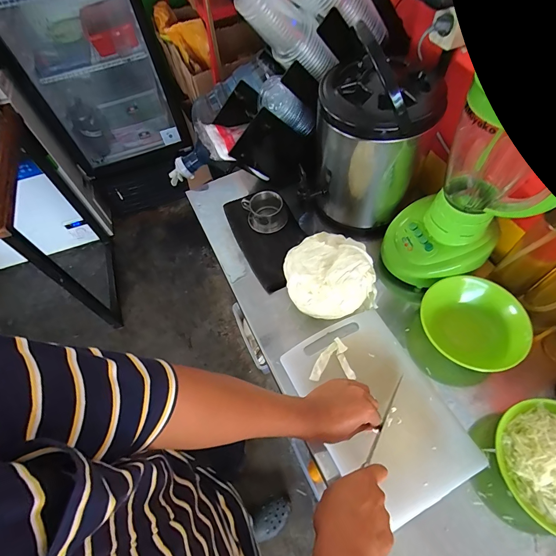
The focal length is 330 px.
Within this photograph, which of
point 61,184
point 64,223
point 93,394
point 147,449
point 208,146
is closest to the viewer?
point 93,394

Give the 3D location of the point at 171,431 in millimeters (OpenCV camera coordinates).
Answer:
(-109, 156, 333)

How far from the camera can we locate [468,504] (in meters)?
0.476

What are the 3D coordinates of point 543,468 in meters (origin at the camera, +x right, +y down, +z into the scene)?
(0.357, 0.256, 0.441)

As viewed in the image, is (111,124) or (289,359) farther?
(111,124)

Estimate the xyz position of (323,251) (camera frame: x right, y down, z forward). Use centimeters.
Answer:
(8.4, -4.9, 60.6)

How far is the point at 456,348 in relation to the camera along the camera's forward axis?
55.4cm

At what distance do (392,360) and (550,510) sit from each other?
268mm

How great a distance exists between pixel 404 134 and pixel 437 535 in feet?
1.973

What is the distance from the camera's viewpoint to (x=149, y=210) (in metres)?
1.814

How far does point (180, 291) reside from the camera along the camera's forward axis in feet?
5.297

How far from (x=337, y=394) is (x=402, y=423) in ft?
0.478

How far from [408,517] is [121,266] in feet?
5.229

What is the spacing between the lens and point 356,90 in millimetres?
565

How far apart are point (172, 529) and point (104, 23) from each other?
199.5 centimetres

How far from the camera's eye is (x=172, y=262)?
1655mm

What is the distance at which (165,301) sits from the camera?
1587 mm

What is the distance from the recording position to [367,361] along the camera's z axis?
58.9cm

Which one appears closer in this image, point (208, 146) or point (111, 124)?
point (208, 146)

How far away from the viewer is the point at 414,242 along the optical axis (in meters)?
0.630

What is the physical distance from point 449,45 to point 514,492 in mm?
697

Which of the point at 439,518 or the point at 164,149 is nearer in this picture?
the point at 439,518

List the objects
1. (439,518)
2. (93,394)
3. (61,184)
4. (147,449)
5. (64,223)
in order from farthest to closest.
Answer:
(64,223) > (61,184) > (439,518) > (147,449) > (93,394)
